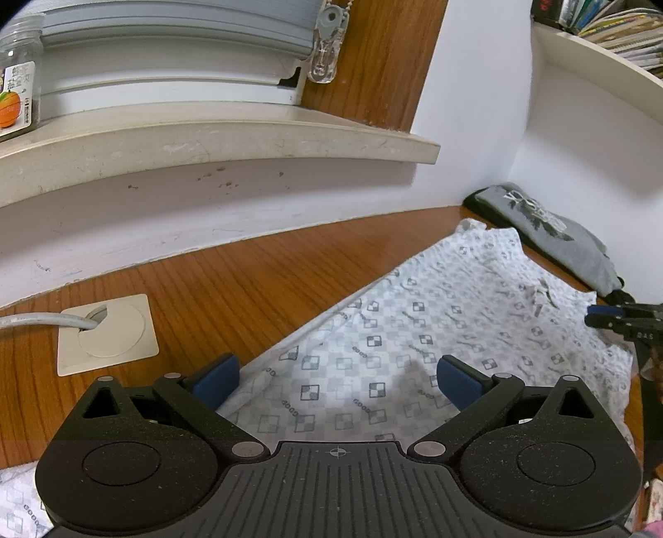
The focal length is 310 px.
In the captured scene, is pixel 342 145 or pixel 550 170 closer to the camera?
pixel 342 145

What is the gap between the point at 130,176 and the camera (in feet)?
0.538

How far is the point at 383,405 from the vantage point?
147mm

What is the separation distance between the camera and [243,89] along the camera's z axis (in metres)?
0.265

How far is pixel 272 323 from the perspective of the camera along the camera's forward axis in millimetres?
195

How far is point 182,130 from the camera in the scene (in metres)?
0.141

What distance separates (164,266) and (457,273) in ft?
0.846

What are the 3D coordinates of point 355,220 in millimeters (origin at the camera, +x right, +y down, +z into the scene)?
(20, -73, 356)

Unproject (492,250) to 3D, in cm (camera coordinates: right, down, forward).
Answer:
(19.6, -4.1, 35.8)

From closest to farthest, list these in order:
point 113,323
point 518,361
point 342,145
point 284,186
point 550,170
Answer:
point 113,323, point 518,361, point 342,145, point 284,186, point 550,170

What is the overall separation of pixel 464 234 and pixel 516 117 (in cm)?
46.7

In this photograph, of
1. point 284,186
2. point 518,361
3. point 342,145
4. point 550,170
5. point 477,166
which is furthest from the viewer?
point 550,170

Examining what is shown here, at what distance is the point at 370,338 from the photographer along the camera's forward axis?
18.8cm

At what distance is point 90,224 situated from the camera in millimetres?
158

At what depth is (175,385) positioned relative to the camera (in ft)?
0.279

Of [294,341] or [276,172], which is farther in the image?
[276,172]

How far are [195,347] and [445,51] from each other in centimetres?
40.6

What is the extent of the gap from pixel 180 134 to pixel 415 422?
0.649ft

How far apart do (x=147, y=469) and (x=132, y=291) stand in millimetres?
174

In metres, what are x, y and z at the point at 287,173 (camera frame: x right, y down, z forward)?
(-0.045, -0.097, 0.260)

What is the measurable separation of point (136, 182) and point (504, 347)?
0.287m

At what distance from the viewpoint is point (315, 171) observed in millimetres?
280

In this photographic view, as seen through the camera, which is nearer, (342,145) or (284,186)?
(342,145)
